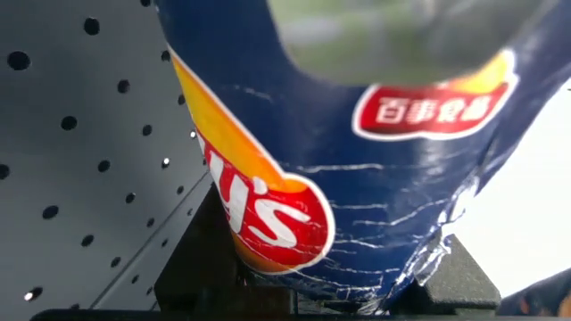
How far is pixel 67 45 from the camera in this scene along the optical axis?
0.086 metres

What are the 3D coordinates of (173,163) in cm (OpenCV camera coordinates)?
(-5.7, 0.0, 15.0)

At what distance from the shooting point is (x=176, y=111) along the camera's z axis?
0.447 ft

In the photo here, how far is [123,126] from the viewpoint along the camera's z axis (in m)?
0.113

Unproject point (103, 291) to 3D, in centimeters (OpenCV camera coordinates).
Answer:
(-8.7, 6.1, 13.8)

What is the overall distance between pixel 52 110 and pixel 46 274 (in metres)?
0.064

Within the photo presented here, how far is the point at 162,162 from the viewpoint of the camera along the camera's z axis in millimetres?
144

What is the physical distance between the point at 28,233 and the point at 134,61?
0.069 meters

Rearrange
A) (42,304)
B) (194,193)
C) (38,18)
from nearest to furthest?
(38,18), (42,304), (194,193)

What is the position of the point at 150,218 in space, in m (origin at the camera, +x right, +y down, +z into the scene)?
(-0.070, 0.028, 0.152)

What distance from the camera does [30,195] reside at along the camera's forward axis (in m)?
0.092

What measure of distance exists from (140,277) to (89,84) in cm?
11.3

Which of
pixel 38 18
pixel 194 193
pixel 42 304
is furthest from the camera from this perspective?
pixel 194 193

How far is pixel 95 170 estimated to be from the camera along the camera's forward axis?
109 mm

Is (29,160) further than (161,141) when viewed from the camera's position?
No

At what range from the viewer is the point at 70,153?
9.8cm

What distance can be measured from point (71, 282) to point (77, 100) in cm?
7.8

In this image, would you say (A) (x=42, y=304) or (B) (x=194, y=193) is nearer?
(A) (x=42, y=304)

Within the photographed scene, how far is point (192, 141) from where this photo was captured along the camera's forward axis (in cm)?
15.6

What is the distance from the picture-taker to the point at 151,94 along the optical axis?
0.391 feet

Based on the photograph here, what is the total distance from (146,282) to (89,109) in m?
0.113

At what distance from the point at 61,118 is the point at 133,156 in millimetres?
35
